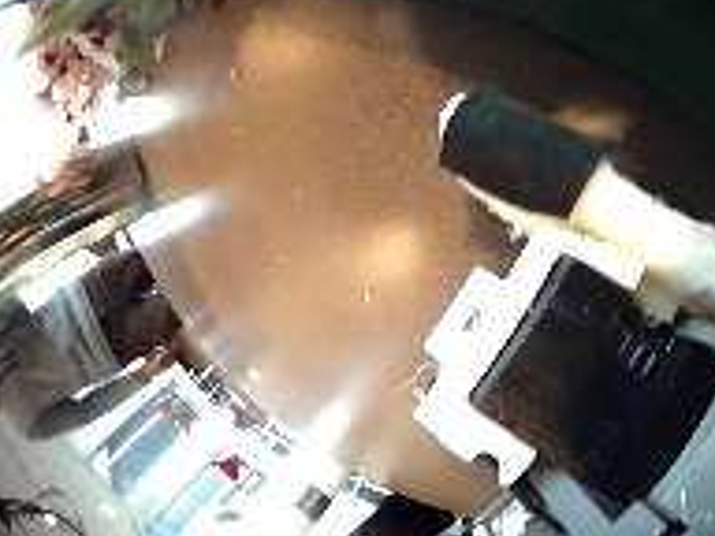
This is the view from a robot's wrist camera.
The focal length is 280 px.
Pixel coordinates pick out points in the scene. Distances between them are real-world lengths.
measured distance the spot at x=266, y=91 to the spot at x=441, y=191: 3.3 in.
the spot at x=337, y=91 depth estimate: 3.4 in.
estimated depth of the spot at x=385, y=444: 8.0 in.
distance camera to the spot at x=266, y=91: 4.0 in.
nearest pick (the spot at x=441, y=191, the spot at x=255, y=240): The spot at x=441, y=191.
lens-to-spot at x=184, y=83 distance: 5.2 in.
